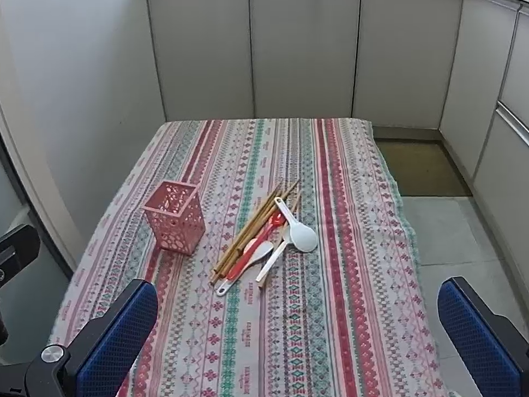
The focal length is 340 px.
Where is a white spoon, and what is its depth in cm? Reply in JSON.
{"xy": [305, 240], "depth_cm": 58.1}
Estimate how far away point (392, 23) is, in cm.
113.5
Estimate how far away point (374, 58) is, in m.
1.224
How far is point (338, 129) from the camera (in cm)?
90.9
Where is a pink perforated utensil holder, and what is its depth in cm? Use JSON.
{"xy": [175, 218], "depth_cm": 49.9}
